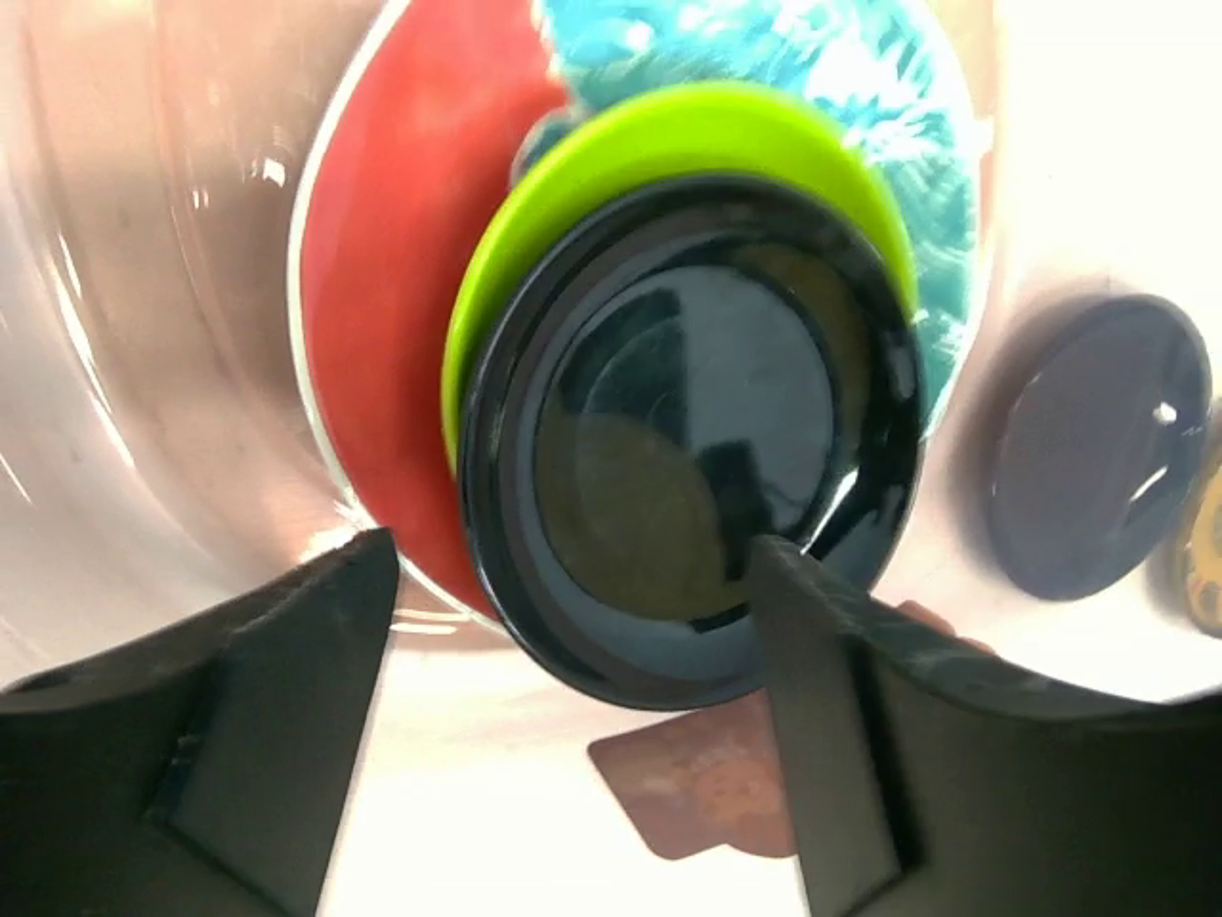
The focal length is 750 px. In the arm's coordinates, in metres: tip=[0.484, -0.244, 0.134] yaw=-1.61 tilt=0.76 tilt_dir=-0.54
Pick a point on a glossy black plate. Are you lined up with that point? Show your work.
Glossy black plate: at (688, 430)
Going straight down, the gripper lands at: (504, 495)
Error right in the image ≈ 0.055 m
Error up in the image ≈ 0.012 m
Image right, in the arm's axes = (cos(yaw), sin(yaw)) = (cos(-1.61), sin(-1.61)) = (-0.039, -0.999)
Image up, in the arm's axes = (-sin(yaw), cos(yaw)) = (0.999, -0.039)
Move = error right * image right + error up * image up = 0.055 * (-0.039, -0.999) + 0.012 * (0.999, -0.039) = (0.010, -0.055) m
Target = tip + move = (0.484, -0.244) + (0.010, -0.055) = (0.494, -0.299) m
Length of the move = sqrt(0.010^2 + (-0.055)^2) = 0.056 m
Lined up (within 0.02 m)? 0.056 >= 0.02, so no
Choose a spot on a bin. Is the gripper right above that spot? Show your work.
Bin: at (172, 287)
Going straight down, the gripper lands at: (504, 495)
Error right in the image ≈ -0.073 m
Error up in the image ≈ 0.052 m
Image right, in the arm's axes = (cos(yaw), sin(yaw)) = (cos(-1.61), sin(-1.61)) = (-0.039, -0.999)
Image up, in the arm's axes = (-sin(yaw), cos(yaw)) = (0.999, -0.039)
Move = error right * image right + error up * image up = -0.073 * (-0.039, -0.999) + 0.052 * (0.999, -0.039) = (0.055, 0.071) m
Target = tip + move = (0.484, -0.244) + (0.055, 0.071) = (0.539, -0.173) m
Length of the move = sqrt(0.055^2 + 0.071^2) = 0.090 m
Lined up (within 0.02 m)? 0.090 >= 0.02, so no
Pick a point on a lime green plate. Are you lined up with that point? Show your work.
Lime green plate: at (659, 144)
Going straight down, the gripper lands at: (504, 495)
Error right in the image ≈ 0.042 m
Error up in the image ≈ 0.086 m
Image right, in the arm's axes = (cos(yaw), sin(yaw)) = (cos(-1.61), sin(-1.61)) = (-0.039, -0.999)
Image up, in the arm's axes = (-sin(yaw), cos(yaw)) = (0.999, -0.039)
Move = error right * image right + error up * image up = 0.042 * (-0.039, -0.999) + 0.086 * (0.999, -0.039) = (0.084, -0.045) m
Target = tip + move = (0.484, -0.244) + (0.084, -0.045) = (0.568, -0.289) m
Length of the move = sqrt(0.084^2 + (-0.045)^2) = 0.095 m
Lined up (within 0.02 m)? 0.095 >= 0.02, so no
